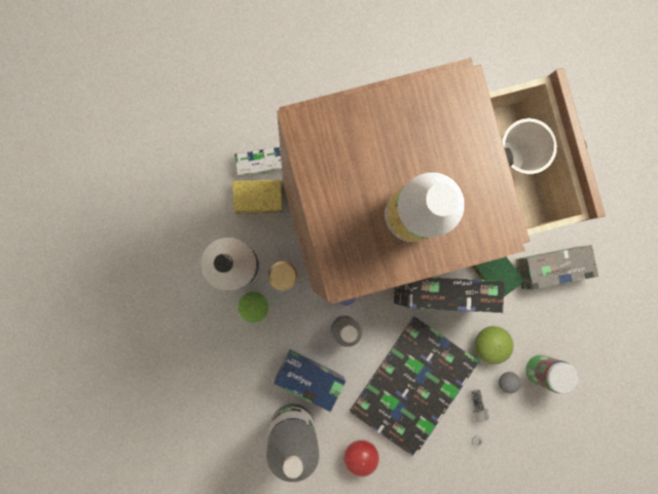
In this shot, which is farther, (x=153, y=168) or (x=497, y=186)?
(x=153, y=168)

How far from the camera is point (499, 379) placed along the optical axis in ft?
4.66

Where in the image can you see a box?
(309, 380)

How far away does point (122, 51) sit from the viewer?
1.42 metres

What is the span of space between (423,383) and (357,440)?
0.17m

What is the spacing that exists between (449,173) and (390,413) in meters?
0.71

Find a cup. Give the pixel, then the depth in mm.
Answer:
(529, 146), 1105 mm

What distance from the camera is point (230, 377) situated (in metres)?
1.41

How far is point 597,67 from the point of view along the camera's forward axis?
147.4 centimetres

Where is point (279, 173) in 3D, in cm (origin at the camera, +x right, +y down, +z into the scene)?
(-10.0, -14.7, 143.1)

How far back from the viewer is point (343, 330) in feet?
4.27

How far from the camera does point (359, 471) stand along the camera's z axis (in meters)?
1.36

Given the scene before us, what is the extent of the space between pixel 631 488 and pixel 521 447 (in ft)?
0.78

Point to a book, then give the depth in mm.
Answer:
[413, 386], 1410 mm

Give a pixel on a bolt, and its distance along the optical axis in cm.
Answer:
[479, 408], 141.1 cm

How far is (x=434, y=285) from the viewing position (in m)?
1.24

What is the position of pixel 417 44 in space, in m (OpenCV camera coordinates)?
(0.181, -0.410, 1.456)

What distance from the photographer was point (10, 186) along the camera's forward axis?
1.40m

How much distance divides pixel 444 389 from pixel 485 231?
0.66m

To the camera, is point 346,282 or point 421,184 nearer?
point 421,184

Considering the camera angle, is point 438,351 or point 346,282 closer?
point 346,282
